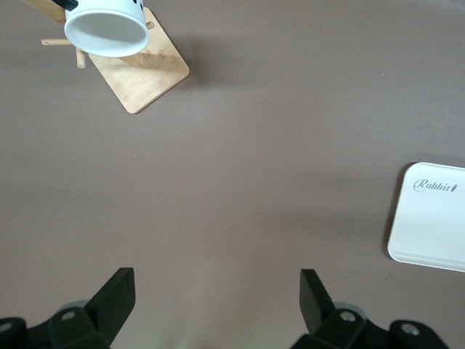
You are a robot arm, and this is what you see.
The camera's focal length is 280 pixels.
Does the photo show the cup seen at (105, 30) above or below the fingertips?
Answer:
Above
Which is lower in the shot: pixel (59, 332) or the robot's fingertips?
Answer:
Pixel (59, 332)
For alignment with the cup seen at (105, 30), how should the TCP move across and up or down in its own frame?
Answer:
16.0 cm to the left, 23.8 cm up
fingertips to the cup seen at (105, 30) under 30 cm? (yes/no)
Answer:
No
